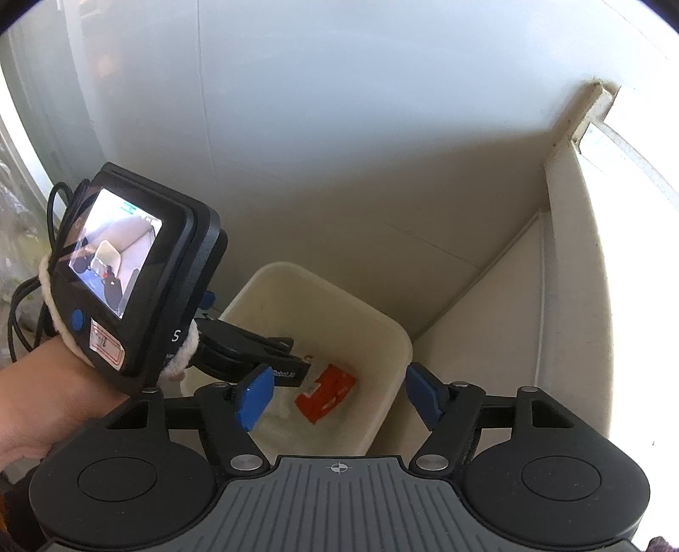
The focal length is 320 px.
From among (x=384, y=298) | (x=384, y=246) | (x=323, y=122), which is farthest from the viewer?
(x=384, y=298)

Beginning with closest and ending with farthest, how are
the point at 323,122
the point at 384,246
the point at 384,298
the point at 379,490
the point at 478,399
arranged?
the point at 379,490 → the point at 478,399 → the point at 323,122 → the point at 384,246 → the point at 384,298

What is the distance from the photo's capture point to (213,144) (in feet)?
1.034

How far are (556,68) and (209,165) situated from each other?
0.375m

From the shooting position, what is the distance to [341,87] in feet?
0.710

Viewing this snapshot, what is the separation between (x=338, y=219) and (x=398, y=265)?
3.38 inches

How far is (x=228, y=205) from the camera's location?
1.295 ft

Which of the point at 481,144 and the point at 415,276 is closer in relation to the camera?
the point at 481,144

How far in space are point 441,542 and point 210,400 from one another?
0.070 meters

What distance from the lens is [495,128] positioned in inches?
7.55

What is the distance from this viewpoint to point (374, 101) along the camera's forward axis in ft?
0.710

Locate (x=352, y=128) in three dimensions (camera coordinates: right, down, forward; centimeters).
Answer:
(1.0, -14.3, 24.5)

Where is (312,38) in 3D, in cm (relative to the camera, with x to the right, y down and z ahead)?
(-2.2, -20.0, 18.5)

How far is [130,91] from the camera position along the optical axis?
0.271 metres

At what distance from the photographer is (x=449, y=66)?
0.556 ft

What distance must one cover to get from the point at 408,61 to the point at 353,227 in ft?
0.626

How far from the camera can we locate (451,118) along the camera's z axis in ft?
0.662

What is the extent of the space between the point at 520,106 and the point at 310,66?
0.165 m

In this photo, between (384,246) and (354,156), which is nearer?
(354,156)

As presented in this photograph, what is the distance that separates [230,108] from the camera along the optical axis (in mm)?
267

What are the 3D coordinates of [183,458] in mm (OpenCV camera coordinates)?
(-33, 34, 54)
